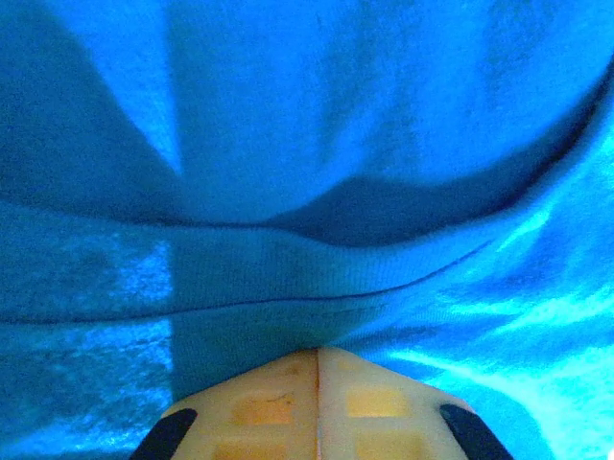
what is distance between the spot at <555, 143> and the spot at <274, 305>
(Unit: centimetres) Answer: About 7 centimetres.
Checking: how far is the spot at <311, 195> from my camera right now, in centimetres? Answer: About 7 centimetres.
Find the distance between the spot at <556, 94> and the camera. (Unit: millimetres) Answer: About 76 millimetres.
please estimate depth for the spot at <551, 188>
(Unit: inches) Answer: About 3 inches.
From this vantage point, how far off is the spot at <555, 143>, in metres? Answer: About 0.08 metres.
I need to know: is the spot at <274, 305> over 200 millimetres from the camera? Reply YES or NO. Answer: NO.
